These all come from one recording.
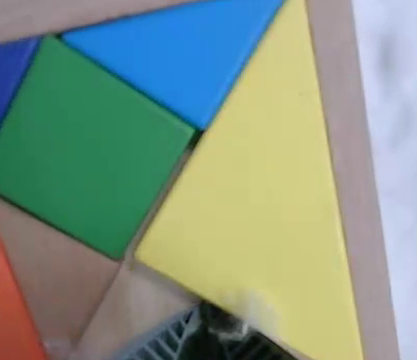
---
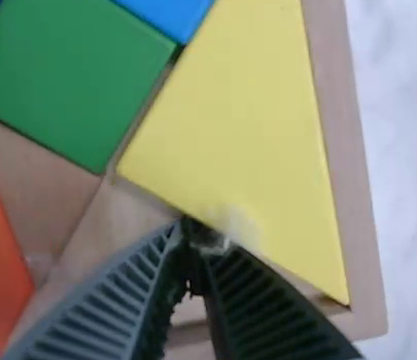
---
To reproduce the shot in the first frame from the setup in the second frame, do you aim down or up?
up
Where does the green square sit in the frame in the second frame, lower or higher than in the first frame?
higher
